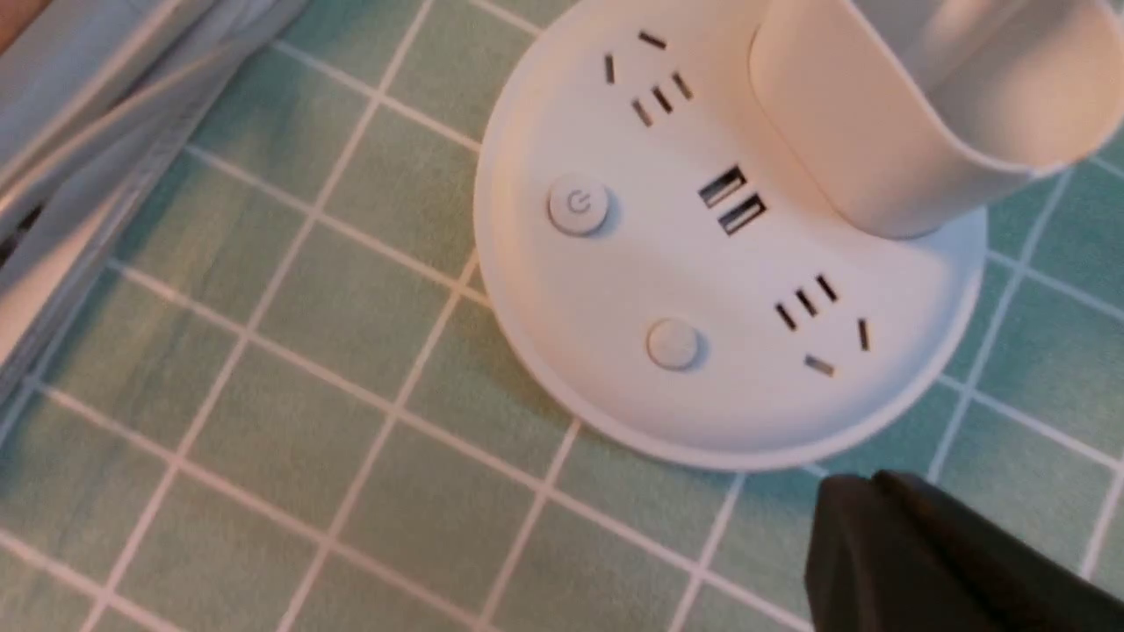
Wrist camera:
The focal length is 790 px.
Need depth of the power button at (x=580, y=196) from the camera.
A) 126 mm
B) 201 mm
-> B
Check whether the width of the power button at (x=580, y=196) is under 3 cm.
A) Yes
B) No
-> A
